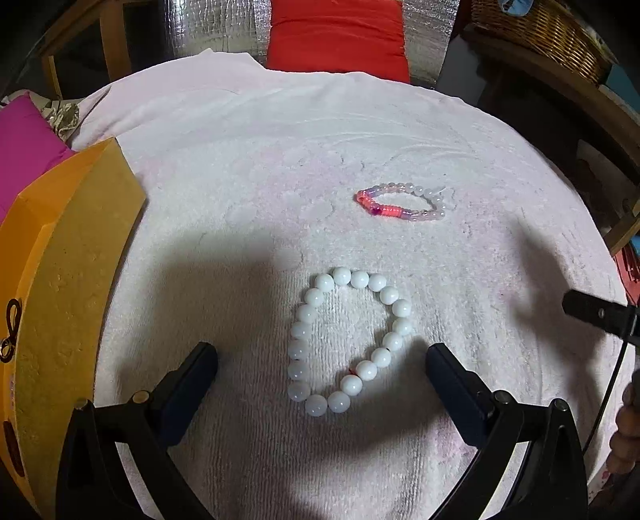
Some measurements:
Depth reading at the spot at column 329, row 232? In cm, please. Number only.
14.4
From the camera, how far is the spot at column 454, row 234? In cm, please. Number only.
14.9
is the camera less than 7 centimetres away from the spot at column 356, row 420
Yes or no?
no
